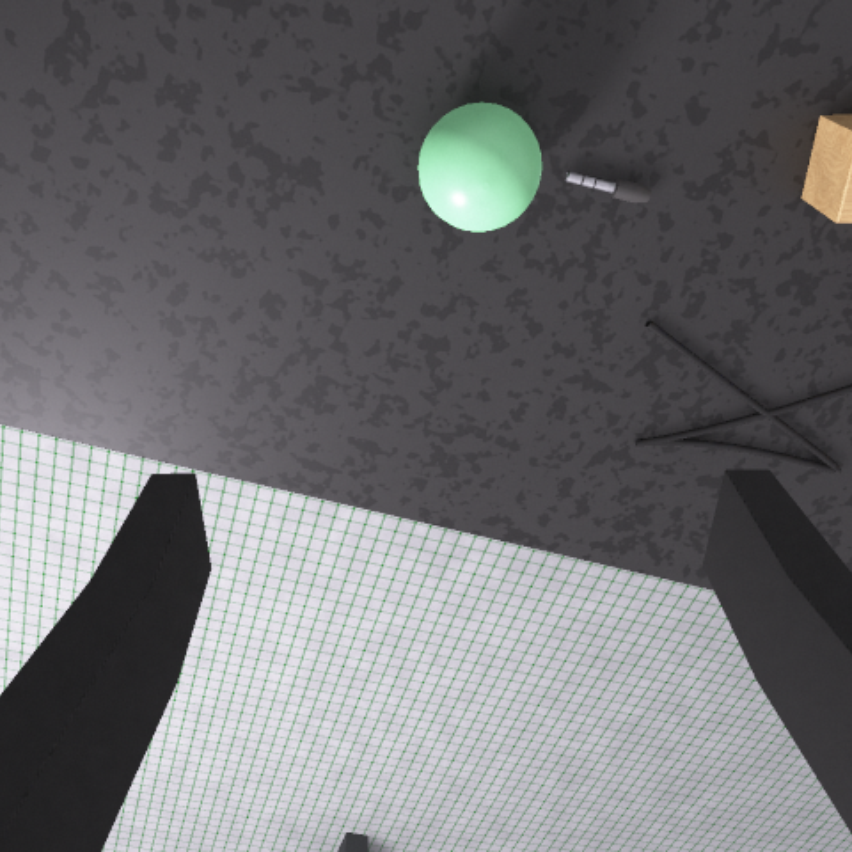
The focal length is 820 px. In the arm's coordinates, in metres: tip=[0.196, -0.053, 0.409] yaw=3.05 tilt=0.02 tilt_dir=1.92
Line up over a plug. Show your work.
Plug: pixel (613, 187)
Spot straight below the gripper: (415, 119)
Error right in the image ~ 0.114 m
Error up in the image ~ -0.037 m
Image right, in the arm's axes = (cos(yaw), sin(yaw)) = (cos(3.05), sin(3.05)) = (-0.996, 0.091)
Image up, in the arm's axes = (-sin(yaw), cos(yaw)) = (-0.091, -0.996)
Move = error right * image right + error up * image up = 0.114 * (-0.996, 0.091) + (-0.037) * (-0.091, -0.996) = (-0.110, 0.047) m
Goal = tip + move = (0.196, -0.053) + (-0.110, 0.047) = (0.086, -0.006) m
Distance to move = sqrt((-0.110)**2 + 0.047**2) = 0.120 m
Lined up to begin with (within 0.02 m)? 0.120 >= 0.02, so no
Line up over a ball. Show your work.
Ball: pixel (480, 167)
Spot straight below the gripper: (415, 119)
Error right in the image ~ 0.031 m
Error up in the image ~ -0.009 m
Image right, in the arm's axes = (cos(yaw), sin(yaw)) = (cos(3.05), sin(3.05)) = (-0.996, 0.091)
Image up, in the arm's axes = (-sin(yaw), cos(yaw)) = (-0.091, -0.996)
Move = error right * image right + error up * image up = 0.031 * (-0.996, 0.091) + (-0.009) * (-0.091, -0.996) = (-0.030, 0.012) m
Goal = tip + move = (0.196, -0.053) + (-0.030, 0.012) = (0.166, -0.041) m
Distance to move = sqrt((-0.030)**2 + 0.012**2) = 0.032 m
Lined up to begin with (within 0.02 m)? 0.032 >= 0.02, so no
